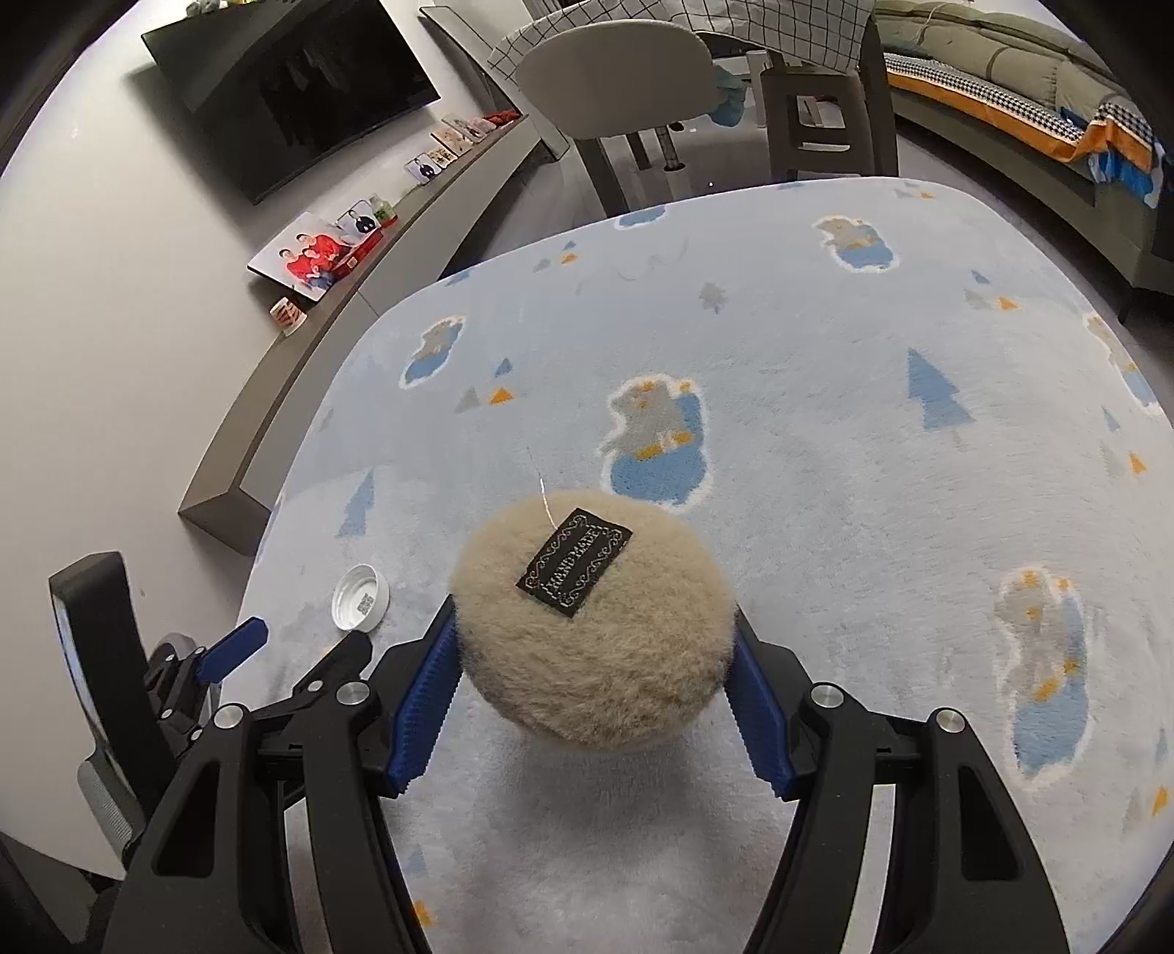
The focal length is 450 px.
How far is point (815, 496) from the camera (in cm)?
17.2
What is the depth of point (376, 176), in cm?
121.9
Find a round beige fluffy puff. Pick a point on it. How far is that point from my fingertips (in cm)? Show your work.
Where the fingertips would meet: pixel (593, 626), depth ≈ 12.9 cm
Round beige fluffy puff: pixel (621, 674), depth ≈ 9.1 cm
Ahead = object depth − fingertip depth = 9.1 − 12.9 = -3.8 cm
Right of the fingertips ≈ 0.6 cm
Down from the fingertips ≈ 0.0 cm
Total distance = √(ahead² + right² + down²) = √((-3.8)² + 0.6² + 0.0²) = 3.8 cm
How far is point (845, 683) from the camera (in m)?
0.131
